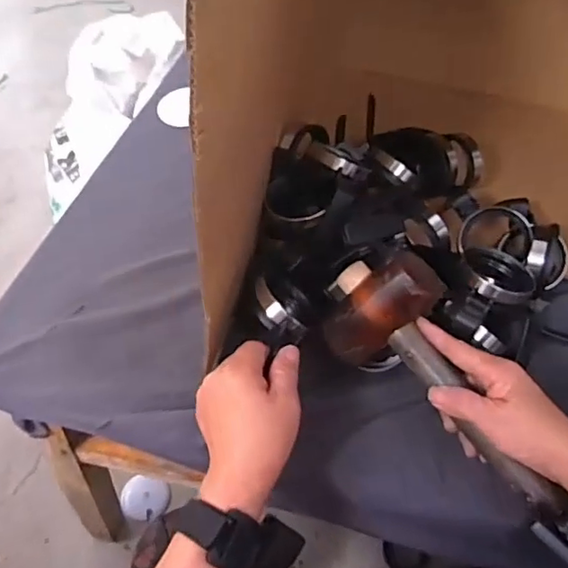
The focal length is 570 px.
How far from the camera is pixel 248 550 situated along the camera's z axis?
0.39 meters

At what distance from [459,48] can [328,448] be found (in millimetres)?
849

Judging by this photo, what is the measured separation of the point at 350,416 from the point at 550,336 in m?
0.22

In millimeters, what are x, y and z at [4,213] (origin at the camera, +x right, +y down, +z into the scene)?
(-650, -164, 1326)

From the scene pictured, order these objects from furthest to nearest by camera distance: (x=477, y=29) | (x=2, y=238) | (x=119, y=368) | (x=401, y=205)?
1. (x=2, y=238)
2. (x=477, y=29)
3. (x=401, y=205)
4. (x=119, y=368)

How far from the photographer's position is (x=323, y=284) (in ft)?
1.77

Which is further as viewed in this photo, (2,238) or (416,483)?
(2,238)

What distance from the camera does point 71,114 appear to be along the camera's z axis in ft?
3.47

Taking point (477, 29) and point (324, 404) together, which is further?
point (477, 29)

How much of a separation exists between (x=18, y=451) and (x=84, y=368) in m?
0.55

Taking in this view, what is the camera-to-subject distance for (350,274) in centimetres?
48.9

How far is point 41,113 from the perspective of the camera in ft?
5.06

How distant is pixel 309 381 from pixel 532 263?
237 mm

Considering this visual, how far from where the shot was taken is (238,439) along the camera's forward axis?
398 mm

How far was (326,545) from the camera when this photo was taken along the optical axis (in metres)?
0.89

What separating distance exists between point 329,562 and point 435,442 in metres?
0.50

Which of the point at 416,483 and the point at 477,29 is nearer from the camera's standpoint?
the point at 416,483

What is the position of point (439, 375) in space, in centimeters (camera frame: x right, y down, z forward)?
(12.6, 7.4, 46.3)

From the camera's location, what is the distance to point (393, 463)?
0.47 meters

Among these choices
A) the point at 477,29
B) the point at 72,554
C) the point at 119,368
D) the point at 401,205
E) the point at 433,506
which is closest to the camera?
the point at 433,506

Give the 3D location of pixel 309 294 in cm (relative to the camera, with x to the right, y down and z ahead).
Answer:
(2.4, 1.0, 53.6)

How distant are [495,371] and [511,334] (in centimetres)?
12.5

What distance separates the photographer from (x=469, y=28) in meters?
1.03
